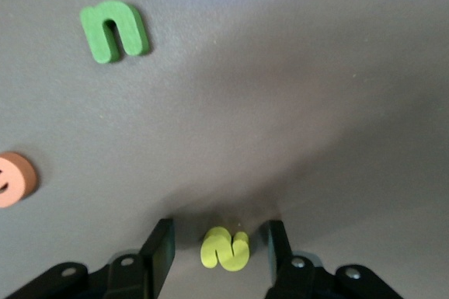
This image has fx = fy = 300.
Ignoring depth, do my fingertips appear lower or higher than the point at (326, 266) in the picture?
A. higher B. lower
A. higher
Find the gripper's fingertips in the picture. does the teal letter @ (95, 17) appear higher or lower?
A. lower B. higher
B. higher
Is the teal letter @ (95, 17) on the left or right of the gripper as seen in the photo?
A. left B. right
A. left
